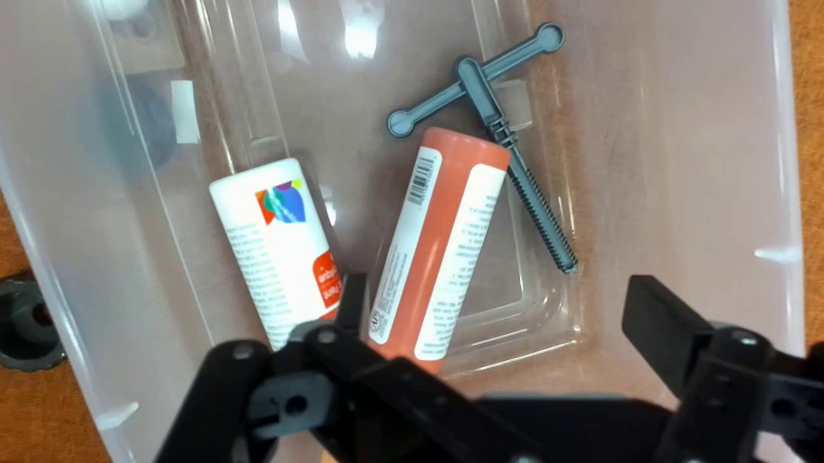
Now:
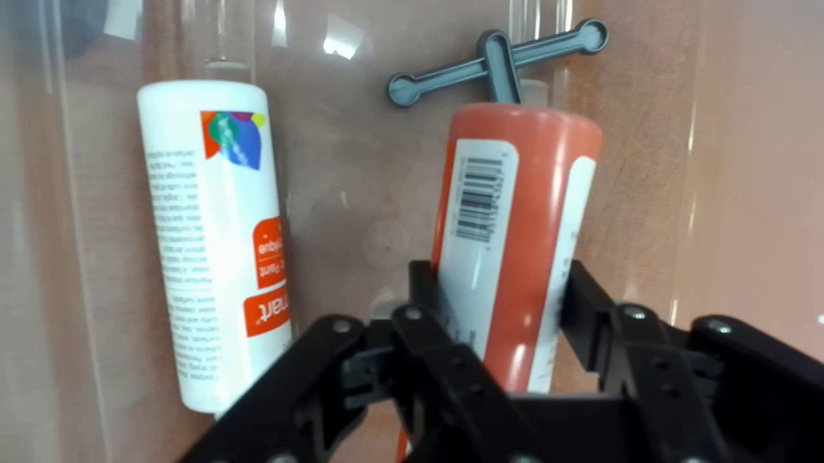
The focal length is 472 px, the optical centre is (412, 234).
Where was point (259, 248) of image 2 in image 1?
[319, 278]
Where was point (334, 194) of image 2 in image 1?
[369, 220]
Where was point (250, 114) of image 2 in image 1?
[289, 183]
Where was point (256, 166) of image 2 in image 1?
[303, 219]
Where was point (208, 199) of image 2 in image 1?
[275, 253]
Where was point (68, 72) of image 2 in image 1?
[160, 181]
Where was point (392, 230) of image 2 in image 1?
hidden
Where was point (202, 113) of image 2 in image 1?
[256, 194]
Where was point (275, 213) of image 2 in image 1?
[326, 248]
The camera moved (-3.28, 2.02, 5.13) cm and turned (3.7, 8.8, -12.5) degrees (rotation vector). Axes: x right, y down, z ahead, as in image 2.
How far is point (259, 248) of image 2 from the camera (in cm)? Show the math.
Match in image 1: (319, 278)
Lens distortion: small
With the camera's turn undone = (319, 278) rotated by (-3.7, -8.8, 12.5) degrees = (229, 281)
Disparity in y = 281 - 248 = 33 px
Pixels from centre = 281 - 234 = 47 px
Depth = (focal length * move down - pixels from centre * move ahead) / disparity = (472 * 2.02 - 47 * 5.13) / 33 = (953.44 - 241.11) / 33 = 712.33 / 33 = 21.6 cm
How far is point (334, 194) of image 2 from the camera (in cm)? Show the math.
Match in image 1: (369, 220)
Lens distortion: small
With the camera's turn undone = (369, 220) rotated by (-3.7, -8.8, 12.5) degrees = (296, 233)
Disparity in y = 233 - 194 = 39 px
Pixels from centre = 233 - 234 = -1 px
Depth = (focal length * move down - pixels from centre * move ahead) / disparity = (472 * 2.02 - (-1) * 5.13) / 39 = (953.44 - (-5.13)) / 39 = 958.57 / 39 = 24.6 cm
